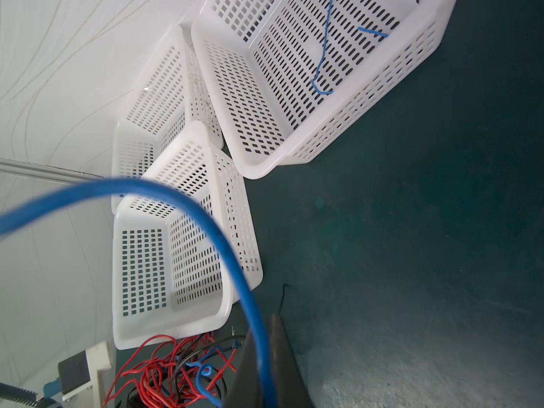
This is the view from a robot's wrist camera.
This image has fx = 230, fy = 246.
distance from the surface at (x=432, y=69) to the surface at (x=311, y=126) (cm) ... 15
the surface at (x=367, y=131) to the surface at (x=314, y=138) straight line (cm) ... 7
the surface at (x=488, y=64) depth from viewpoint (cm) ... 21
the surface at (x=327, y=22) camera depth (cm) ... 32
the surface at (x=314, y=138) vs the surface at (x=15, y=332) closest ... surface at (x=314, y=138)
